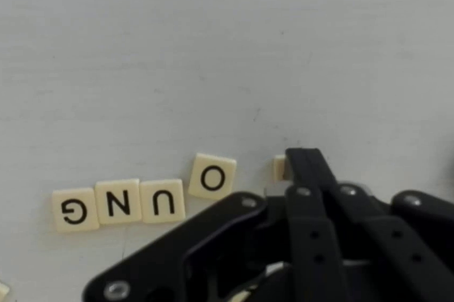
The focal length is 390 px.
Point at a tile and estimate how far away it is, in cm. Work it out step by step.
Position in the image: (75, 210)
Opposite edges: (53, 212), (96, 208)
Size in pixels = sqrt((96 - 53)**2 + (212 - 208)**2) = 43 px
Physical size ~ 1.9 cm
Depth = focal length * physical size / size in pixels = 390 * 1.9 / 43 = 17.2 cm
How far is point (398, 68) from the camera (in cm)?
17.2
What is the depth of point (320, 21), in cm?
16.6
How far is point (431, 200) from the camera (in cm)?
12.1
